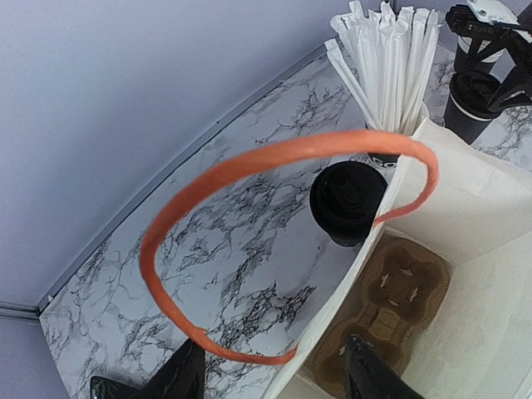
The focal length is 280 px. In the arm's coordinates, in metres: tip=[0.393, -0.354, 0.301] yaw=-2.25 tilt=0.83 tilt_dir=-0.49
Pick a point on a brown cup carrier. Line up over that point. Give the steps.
Brown cup carrier: at (394, 299)
Spot straight below the gripper: (318, 322)
Error right in the picture ≈ 0.104 m
Error up in the picture ≈ 0.022 m
Picture right, in the arm's axes = (cos(yaw), sin(yaw)) = (cos(-2.25), sin(-2.25)) = (-0.628, -0.778)
Picture up, in the arm's axes = (-sin(yaw), cos(yaw)) = (0.778, -0.628)
Move = error right * picture right + error up * picture up = 0.104 * (-0.628, -0.778) + 0.022 * (0.778, -0.628) = (-0.048, -0.095) m
Goal = tip + move = (0.393, -0.354) + (-0.048, -0.095) = (0.345, -0.449) m
Distance to move = sqrt((-0.048)^2 + (-0.095)^2) = 0.106 m
Already lined up (within 0.02 m)? 0.106 >= 0.02, so no
